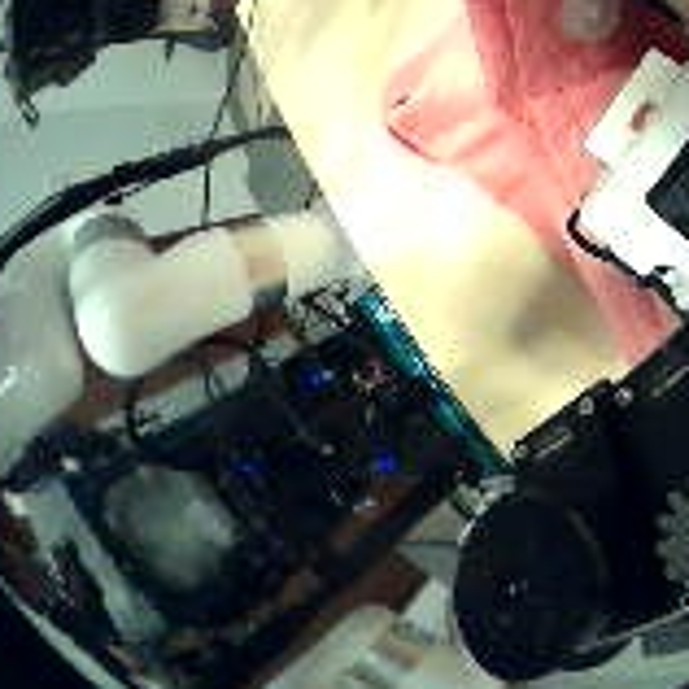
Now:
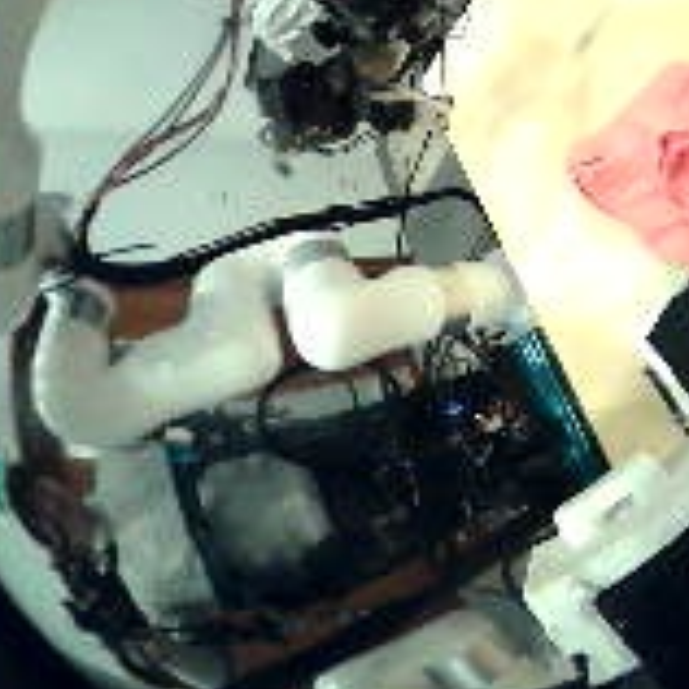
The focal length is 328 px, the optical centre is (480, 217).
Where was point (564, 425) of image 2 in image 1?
[430, 384]
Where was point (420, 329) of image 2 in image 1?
[223, 307]
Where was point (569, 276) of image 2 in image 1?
[396, 218]
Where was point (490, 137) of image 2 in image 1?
[300, 57]
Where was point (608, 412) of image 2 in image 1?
[466, 372]
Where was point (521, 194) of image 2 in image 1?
[334, 121]
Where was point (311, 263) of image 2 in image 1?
[89, 248]
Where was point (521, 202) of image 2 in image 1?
[335, 132]
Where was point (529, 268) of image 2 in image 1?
[353, 212]
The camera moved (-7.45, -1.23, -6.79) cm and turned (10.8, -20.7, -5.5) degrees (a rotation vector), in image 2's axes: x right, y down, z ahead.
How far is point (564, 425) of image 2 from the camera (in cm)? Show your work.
Match in image 1: (430, 384)
Lens distortion: too large to triangulate
Depth ≈ 42.7 cm
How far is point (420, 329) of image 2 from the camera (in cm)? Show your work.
Match in image 1: (223, 307)
Lens distortion: too large to triangulate
Depth ≈ 35.5 cm
